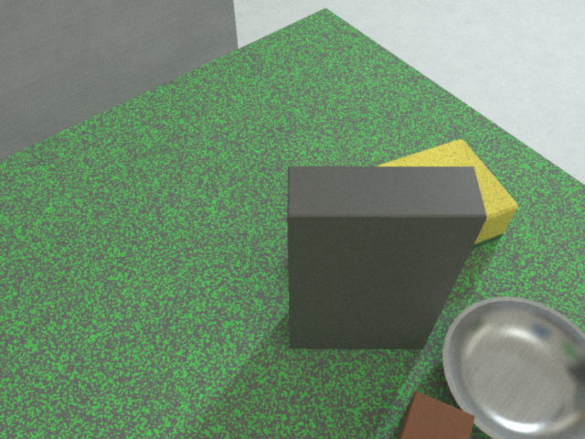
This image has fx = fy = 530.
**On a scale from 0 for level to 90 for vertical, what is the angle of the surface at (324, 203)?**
0 deg

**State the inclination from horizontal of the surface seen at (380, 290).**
90 deg

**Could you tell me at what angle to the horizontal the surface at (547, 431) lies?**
34 deg

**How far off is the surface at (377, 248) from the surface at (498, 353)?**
14.9 centimetres

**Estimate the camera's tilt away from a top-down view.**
36 deg

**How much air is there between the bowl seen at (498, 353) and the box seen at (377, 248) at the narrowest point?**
0.9 centimetres

